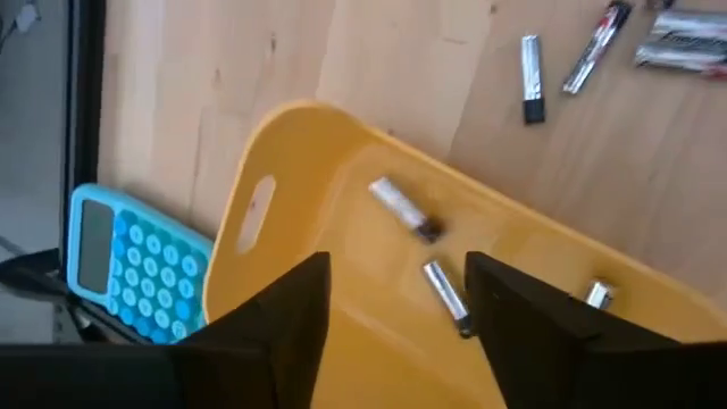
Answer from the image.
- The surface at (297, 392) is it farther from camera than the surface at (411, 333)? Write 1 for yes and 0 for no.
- 0
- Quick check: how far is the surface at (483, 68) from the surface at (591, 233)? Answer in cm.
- Roughly 10.5 cm in a straight line.
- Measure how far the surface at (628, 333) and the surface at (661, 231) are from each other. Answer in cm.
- Close to 15.6 cm.
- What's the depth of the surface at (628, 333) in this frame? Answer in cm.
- Somewhere near 6.2 cm.
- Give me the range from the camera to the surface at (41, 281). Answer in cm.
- 35.5 cm, roughly.
